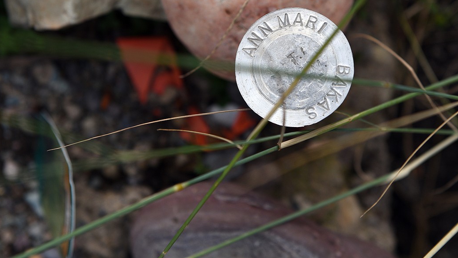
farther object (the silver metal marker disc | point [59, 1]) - point [59, 1]
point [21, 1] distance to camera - 338 mm
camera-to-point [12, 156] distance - 360 mm
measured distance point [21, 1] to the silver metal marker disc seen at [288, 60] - 171 mm
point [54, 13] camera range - 328 mm
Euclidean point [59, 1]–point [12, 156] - 101 mm
